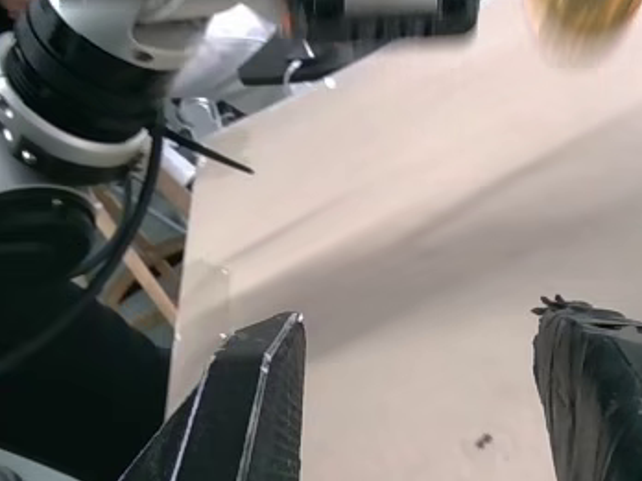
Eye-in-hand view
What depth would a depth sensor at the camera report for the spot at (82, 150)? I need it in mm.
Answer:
281 millimetres
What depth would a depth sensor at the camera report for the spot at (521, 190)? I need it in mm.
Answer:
337 millimetres
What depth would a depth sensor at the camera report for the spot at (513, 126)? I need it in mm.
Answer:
383 millimetres
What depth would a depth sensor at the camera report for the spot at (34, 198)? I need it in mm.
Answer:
287 millimetres
